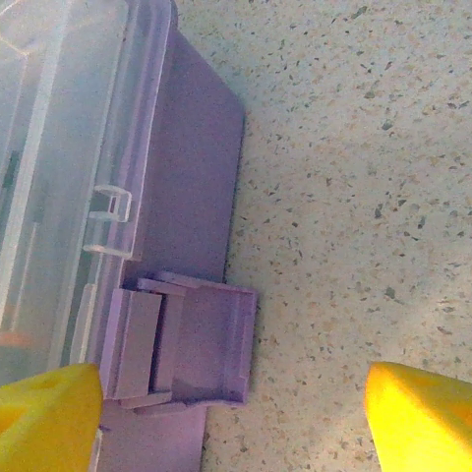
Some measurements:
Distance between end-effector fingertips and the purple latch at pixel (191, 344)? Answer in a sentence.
Right now, the purple latch at pixel (191, 344) is 50 millimetres from the gripper tips.

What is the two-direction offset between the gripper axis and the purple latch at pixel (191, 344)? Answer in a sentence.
To center the purple latch at pixel (191, 344) on the tool axis, the gripper moves 14 millimetres to the left and 24 millimetres down.

